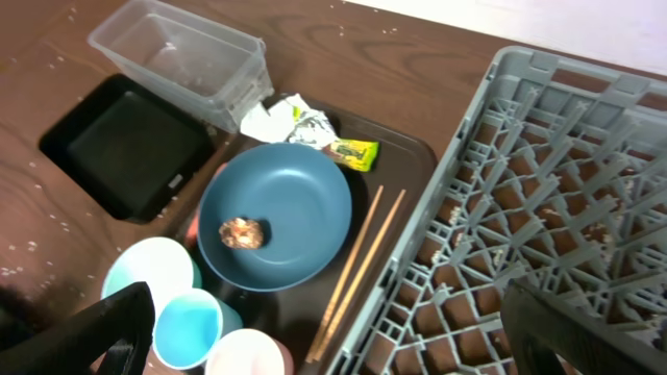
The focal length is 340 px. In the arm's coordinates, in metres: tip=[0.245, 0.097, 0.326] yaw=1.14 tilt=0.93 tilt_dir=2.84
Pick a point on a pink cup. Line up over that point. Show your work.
Pink cup: pixel (246, 353)
Spot straight below the gripper: (377, 352)
Error right in the picture ≈ -0.122 m
Error up in the picture ≈ -0.004 m
Picture right, in the arm's axes = (cos(yaw), sin(yaw)) = (cos(1.14), sin(1.14)) = (0.418, 0.909)
Picture up, in the arm's axes = (-sin(yaw), cos(yaw)) = (-0.909, 0.418)
Move = error right · picture right + error up · picture up = -0.122 · (0.418, 0.909) + (-0.004) · (-0.909, 0.418) = (-0.047, -0.113) m
Goal = tip + move = (0.245, 0.097) + (-0.047, -0.113) = (0.198, -0.016) m
Distance to move = √((-0.047)² + (-0.113)²) = 0.122 m
Lined up to begin with (within 0.02 m)? 0.122 ≥ 0.02, so no
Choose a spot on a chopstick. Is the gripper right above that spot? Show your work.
Chopstick: pixel (376, 199)
Spot straight below the gripper: (377, 352)
Error right in the picture ≈ 0.009 m
Error up in the picture ≈ 0.189 m
Picture right, in the arm's axes = (cos(yaw), sin(yaw)) = (cos(1.14), sin(1.14)) = (0.418, 0.909)
Picture up, in the arm's axes = (-sin(yaw), cos(yaw)) = (-0.909, 0.418)
Move = error right · picture right + error up · picture up = 0.009 · (0.418, 0.909) + 0.189 · (-0.909, 0.418) = (-0.168, 0.087) m
Goal = tip + move = (0.245, 0.097) + (-0.168, 0.087) = (0.077, 0.184) m
Distance to move = √((-0.168)² + 0.087²) = 0.189 m
Lined up (within 0.02 m)? 0.189 ≥ 0.02, so no
